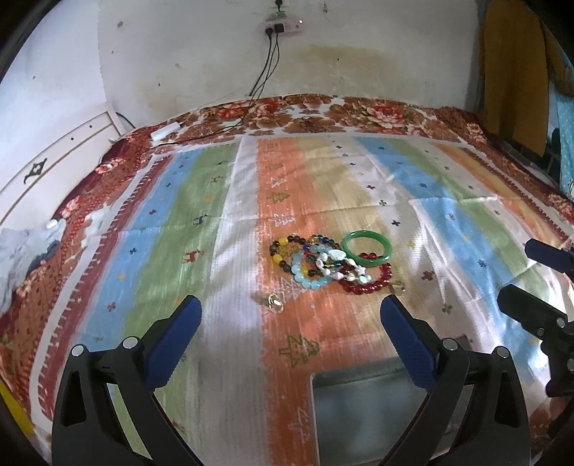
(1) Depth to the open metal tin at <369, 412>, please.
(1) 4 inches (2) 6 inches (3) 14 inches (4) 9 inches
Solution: 2
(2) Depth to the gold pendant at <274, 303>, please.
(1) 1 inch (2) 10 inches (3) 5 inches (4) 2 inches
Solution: 2
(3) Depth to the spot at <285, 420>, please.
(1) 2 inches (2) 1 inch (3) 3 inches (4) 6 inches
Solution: 4
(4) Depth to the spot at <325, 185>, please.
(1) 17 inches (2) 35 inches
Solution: 1
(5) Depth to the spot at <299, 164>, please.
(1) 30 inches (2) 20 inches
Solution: 2
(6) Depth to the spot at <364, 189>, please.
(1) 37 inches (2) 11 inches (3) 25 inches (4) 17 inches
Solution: 4
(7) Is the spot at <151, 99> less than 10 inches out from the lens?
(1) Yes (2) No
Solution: 2
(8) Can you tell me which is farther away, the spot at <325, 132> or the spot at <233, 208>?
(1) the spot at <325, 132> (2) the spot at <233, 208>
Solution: 1
